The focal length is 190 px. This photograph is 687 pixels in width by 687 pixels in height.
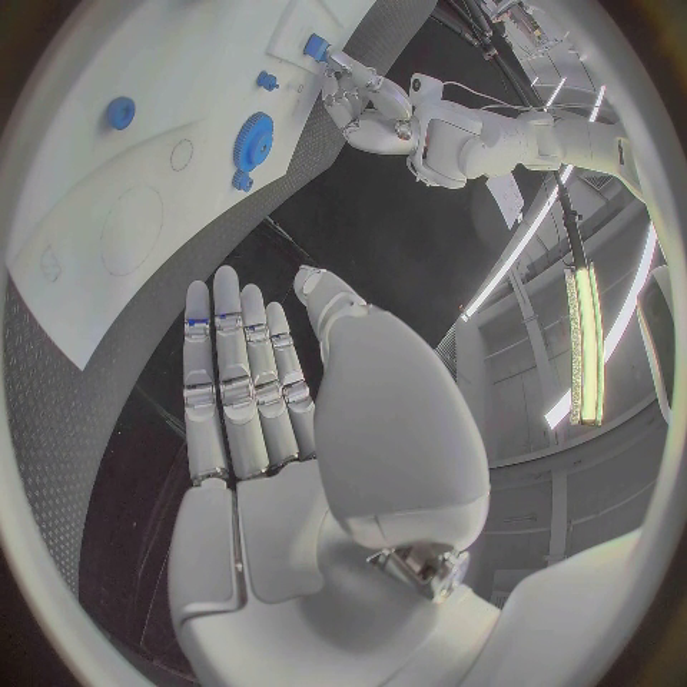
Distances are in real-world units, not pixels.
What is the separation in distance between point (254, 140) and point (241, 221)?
13.8 cm

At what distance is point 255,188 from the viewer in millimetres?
243

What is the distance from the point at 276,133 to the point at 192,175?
14.0cm

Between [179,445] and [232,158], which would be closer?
[232,158]

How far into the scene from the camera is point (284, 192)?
35.9cm

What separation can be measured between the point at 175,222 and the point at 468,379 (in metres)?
2.31

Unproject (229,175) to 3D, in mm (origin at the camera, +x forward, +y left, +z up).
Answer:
(169, 122, 153)

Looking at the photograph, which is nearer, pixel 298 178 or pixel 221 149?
pixel 221 149

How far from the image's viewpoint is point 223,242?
0.841ft

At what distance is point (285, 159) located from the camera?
26.6 cm

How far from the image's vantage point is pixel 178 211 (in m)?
0.13

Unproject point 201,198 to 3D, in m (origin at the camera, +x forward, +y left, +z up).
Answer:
(0.148, 0.139, 0.119)

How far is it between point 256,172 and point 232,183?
52 mm

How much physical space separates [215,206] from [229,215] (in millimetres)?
52

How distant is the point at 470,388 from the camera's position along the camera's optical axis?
1737mm

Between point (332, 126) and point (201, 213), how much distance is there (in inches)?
14.76

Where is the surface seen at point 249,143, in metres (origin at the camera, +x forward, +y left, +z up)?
(0.149, 0.091, 0.167)

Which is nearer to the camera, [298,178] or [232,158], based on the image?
[232,158]

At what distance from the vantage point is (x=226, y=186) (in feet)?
0.58

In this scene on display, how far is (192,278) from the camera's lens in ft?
0.72

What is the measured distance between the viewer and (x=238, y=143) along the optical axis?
0.14m
